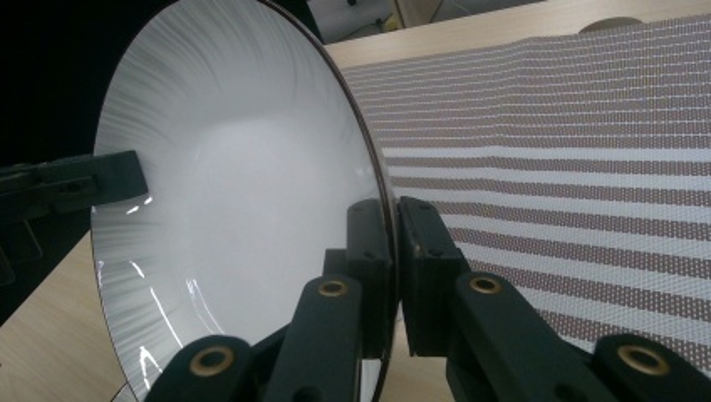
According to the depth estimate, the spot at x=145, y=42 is 16 centimeters from the camera.
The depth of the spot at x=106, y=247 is 19 centimeters.
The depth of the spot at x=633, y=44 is 30 centimeters.
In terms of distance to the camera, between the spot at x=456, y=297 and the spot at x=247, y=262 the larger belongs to the spot at x=247, y=262.
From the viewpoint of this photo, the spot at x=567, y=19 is 36 centimeters away.
